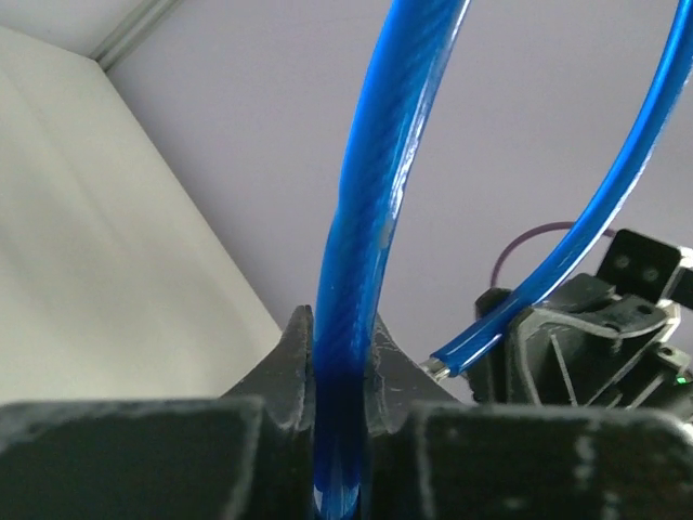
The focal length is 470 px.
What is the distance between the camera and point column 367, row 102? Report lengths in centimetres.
8.3cm

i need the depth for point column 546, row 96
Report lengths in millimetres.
697mm

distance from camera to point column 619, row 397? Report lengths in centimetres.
24.5cm

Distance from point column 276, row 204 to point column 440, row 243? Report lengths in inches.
11.4in

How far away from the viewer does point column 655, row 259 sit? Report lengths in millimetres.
277mm

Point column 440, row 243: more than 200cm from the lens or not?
no

